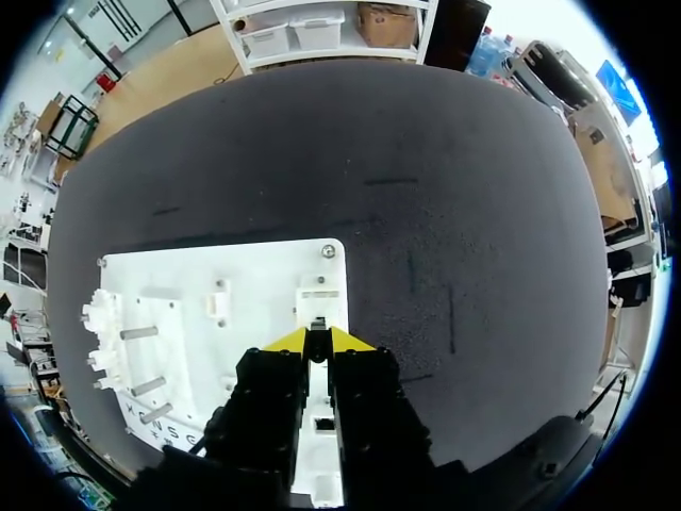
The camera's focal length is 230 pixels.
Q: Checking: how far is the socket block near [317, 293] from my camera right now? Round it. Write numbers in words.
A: thirteen centimetres
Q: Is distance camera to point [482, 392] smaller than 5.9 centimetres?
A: no
